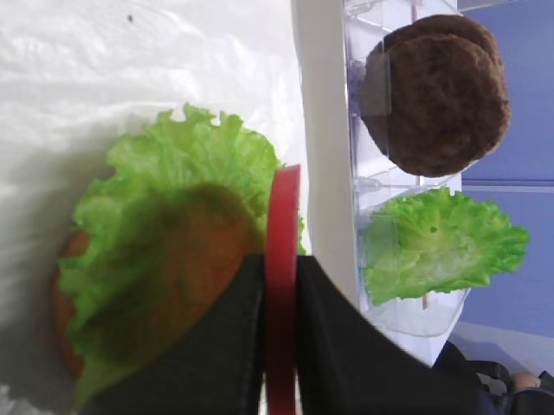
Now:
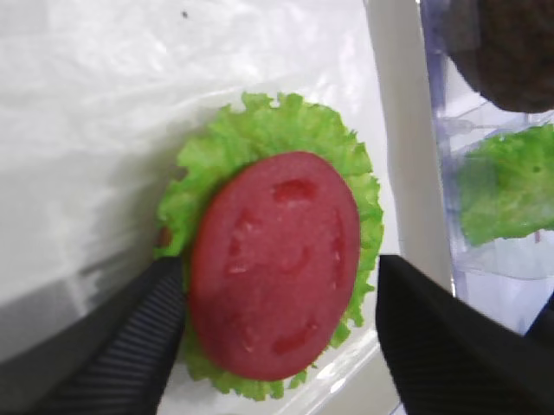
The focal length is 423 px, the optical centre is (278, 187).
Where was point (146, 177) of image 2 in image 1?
[60, 179]
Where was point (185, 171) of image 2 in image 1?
[113, 171]
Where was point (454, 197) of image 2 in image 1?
[360, 254]
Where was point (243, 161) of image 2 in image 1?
[176, 175]
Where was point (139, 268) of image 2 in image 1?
[33, 286]
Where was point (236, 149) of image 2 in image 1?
[171, 160]
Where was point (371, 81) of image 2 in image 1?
[299, 127]
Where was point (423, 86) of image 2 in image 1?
[345, 139]
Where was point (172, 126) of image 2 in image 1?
[99, 128]
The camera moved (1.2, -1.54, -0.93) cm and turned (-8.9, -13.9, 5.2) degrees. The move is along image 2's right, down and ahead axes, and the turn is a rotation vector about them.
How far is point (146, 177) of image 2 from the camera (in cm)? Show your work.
Same point in image 1: (60, 179)
Lens distortion: small
With the camera's turn undone = (60, 179) rotated by (8.9, 13.9, -5.2) degrees = (173, 130)
Parallax in y = 130 - 177 = -47 px
Pixels from centre = 130 - 187 = -57 px
Depth = (focal length × move down - pixels from centre × move ahead) / parallax = (423 × (-1.54) - (-57) × (-0.93)) / (-47) = (-651.42 - 53.01) / (-47) = -704.43 / (-47) = 15.0 cm
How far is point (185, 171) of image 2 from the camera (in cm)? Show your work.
Same point in image 1: (113, 171)
Lens distortion: small
With the camera's turn undone = (113, 171) rotated by (8.9, 13.9, -5.2) degrees = (218, 117)
Parallax in y = 117 - 171 = -54 px
Pixels from centre = 117 - 187 = -70 px
Depth = (focal length × move down - pixels from centre × move ahead) / parallax = (423 × (-1.54) - (-70) × (-0.93)) / (-54) = (-651.42 - 65.1) / (-54) = -716.52 / (-54) = 13.3 cm
